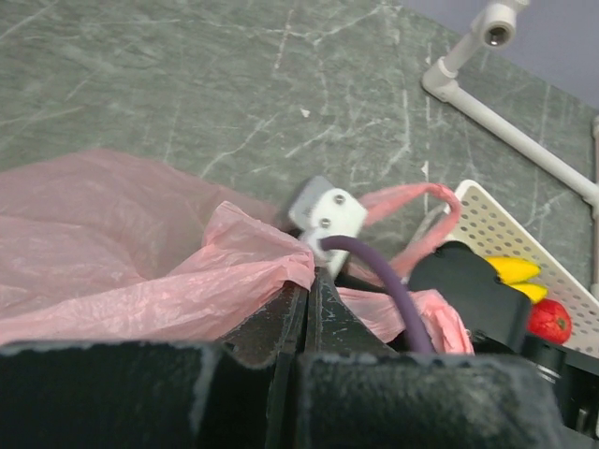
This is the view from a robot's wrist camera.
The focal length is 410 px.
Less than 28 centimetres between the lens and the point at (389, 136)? no
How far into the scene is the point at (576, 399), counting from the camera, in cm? 23.0 centimetres
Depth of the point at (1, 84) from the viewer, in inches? 14.9 inches
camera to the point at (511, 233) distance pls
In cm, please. 45.0 centimetres
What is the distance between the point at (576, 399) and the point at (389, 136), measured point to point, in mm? 375 millimetres
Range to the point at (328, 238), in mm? 231 millimetres
